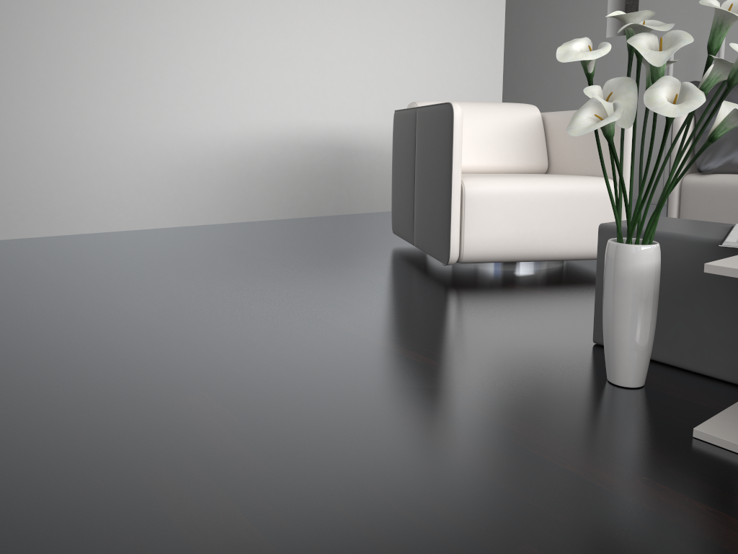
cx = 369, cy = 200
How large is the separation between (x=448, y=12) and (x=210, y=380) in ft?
12.9

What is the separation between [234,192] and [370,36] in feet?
4.71

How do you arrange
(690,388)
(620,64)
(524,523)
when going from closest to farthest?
(524,523) → (690,388) → (620,64)

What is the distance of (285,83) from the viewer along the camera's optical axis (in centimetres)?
397

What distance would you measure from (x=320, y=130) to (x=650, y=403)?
314cm

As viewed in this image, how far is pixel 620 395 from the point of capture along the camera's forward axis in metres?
1.32

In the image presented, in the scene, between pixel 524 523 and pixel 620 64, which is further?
pixel 620 64

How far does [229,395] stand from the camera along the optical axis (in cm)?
129

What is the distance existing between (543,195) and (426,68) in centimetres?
245

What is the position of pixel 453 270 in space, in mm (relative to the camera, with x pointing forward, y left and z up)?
(2536, -338, -280)

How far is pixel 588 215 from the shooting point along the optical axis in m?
2.45

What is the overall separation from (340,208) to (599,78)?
125 inches

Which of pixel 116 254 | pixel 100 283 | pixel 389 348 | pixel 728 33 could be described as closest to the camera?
pixel 389 348

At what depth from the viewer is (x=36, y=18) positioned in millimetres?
3124

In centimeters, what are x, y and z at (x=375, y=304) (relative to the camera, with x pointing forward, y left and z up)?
(200, -2, -33)

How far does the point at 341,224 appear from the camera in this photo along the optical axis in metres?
3.83

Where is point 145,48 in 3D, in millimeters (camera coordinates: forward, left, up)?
(3449, 1212, 826)

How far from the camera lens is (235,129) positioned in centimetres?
380

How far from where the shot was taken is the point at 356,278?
237 centimetres

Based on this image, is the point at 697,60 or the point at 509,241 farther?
the point at 697,60

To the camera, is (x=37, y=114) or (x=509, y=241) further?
(x=37, y=114)

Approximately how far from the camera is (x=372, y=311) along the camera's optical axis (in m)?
1.93

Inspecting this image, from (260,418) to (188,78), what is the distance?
2782 millimetres
